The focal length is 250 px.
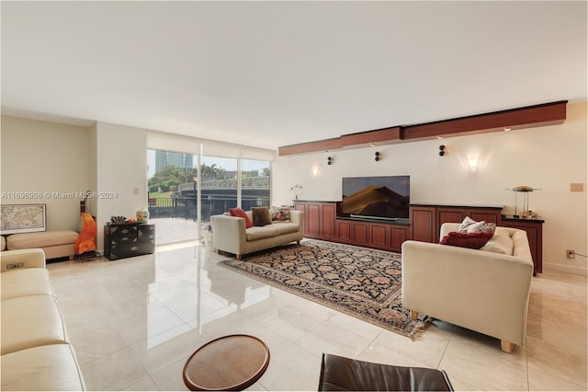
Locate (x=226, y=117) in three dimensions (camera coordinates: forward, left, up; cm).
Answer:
(419, 112, 131)

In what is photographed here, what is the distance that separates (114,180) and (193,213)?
1.77 meters

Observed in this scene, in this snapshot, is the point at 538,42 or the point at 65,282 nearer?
the point at 538,42

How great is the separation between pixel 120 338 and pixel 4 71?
2.92 metres

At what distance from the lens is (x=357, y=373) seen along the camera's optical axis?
1194 millimetres

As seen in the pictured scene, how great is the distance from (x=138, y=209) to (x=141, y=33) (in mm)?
3859

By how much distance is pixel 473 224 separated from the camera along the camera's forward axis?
298 centimetres

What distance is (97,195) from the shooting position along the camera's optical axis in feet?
14.6

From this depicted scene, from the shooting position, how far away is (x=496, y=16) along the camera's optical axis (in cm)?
179

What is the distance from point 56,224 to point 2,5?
13.7 ft

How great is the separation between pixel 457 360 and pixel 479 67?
264cm

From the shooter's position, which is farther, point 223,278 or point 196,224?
point 196,224

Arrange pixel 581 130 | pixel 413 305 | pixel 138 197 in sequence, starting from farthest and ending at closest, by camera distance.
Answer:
pixel 138 197 → pixel 581 130 → pixel 413 305

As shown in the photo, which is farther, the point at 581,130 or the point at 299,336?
the point at 581,130

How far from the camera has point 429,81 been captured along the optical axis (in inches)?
111

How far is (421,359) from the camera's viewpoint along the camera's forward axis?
72.0 inches

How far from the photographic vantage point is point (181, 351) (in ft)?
6.24

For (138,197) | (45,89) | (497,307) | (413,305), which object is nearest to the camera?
(497,307)

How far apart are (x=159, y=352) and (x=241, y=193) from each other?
5227 mm

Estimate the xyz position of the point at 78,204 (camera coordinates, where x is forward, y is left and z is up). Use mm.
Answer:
(4801, 4112, -167)

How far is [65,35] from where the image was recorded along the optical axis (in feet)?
6.54

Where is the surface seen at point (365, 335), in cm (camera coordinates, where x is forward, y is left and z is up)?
(212, -60, -117)

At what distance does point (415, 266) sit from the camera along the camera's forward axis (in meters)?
2.26
